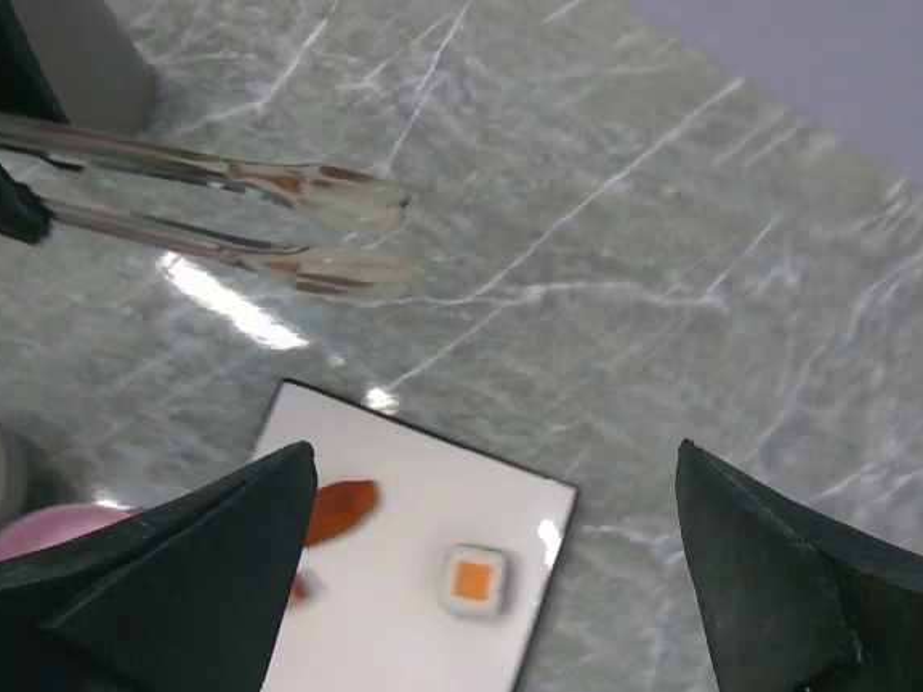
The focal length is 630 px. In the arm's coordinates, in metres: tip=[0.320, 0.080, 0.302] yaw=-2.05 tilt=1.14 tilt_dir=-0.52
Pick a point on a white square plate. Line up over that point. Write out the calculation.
White square plate: at (382, 681)
Going straight down, the gripper lands at: (471, 516)
Gap right in the image ≈ -0.053 m
Gap up in the image ≈ -0.101 m
Image right, in the arm's axes = (cos(yaw), sin(yaw)) = (cos(-2.05), sin(-2.05)) = (-0.461, -0.887)
Image up, in the arm's axes = (-sin(yaw), cos(yaw)) = (0.887, -0.461)
Move = gap right · image right + gap up · image up = -0.053 · (-0.461, -0.887) + (-0.101) · (0.887, -0.461) = (-0.065, 0.094) m
Goal = tip + move = (0.320, 0.080) + (-0.065, 0.094) = (0.255, 0.174) m
Length of the move = √((-0.065)² + 0.094²) = 0.114 m
Already lined up (within 0.02 m)? 0.114 ≥ 0.02, so no
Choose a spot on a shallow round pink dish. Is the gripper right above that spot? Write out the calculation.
Shallow round pink dish: at (47, 527)
Going straight down, the gripper lands at: (471, 516)
Gap right in the image ≈ -0.261 m
Gap up in the image ≈ -0.010 m
Image right, in the arm's axes = (cos(yaw), sin(yaw)) = (cos(-2.05), sin(-2.05)) = (-0.461, -0.887)
Image up, in the arm's axes = (-sin(yaw), cos(yaw)) = (0.887, -0.461)
Move = gap right · image right + gap up · image up = -0.261 · (-0.461, -0.887) + (-0.010) · (0.887, -0.461) = (0.111, 0.236) m
Goal = tip + move = (0.320, 0.080) + (0.111, 0.236) = (0.431, 0.316) m
Length of the move = √(0.111² + 0.236²) = 0.261 m
Lined up (within 0.02 m)? 0.261 ≥ 0.02, so no
